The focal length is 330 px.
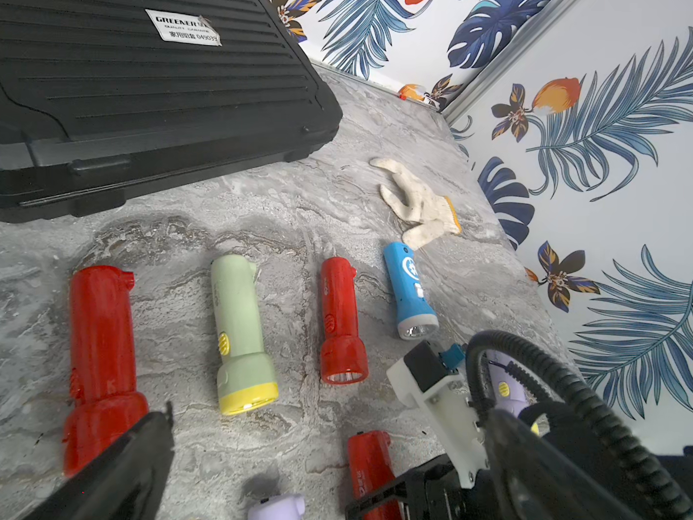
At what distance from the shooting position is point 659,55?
59.1cm

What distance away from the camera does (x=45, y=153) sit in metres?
0.200

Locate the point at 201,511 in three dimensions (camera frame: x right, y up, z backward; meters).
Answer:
(-0.102, -0.165, -0.235)

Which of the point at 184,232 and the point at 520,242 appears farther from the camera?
the point at 520,242

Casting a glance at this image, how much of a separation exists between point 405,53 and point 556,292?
1.894ft

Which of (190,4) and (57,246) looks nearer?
(57,246)

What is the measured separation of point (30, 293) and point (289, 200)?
25.5cm

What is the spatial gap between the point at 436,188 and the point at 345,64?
30.1 centimetres

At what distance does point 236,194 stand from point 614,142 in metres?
0.706

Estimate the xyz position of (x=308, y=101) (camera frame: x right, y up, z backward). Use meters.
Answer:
(-0.047, 0.178, -0.385)

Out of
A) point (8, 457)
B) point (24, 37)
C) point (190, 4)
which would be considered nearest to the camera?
point (8, 457)

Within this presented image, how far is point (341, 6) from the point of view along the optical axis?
1.799 ft

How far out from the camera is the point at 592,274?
0.679m

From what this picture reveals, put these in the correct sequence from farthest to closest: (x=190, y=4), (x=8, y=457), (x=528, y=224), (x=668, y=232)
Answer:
(x=528, y=224)
(x=668, y=232)
(x=190, y=4)
(x=8, y=457)

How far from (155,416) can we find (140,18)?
1.154ft

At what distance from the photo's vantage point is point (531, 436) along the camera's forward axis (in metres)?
0.083

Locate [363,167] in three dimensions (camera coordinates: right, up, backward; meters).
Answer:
(0.025, 0.142, -0.528)

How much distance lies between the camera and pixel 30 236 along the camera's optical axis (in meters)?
0.239

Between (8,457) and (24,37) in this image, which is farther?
(24,37)

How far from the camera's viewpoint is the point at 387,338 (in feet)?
1.326

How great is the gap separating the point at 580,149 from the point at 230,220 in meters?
0.710

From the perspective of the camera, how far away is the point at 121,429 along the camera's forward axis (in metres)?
0.198

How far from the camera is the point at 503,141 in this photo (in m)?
0.807
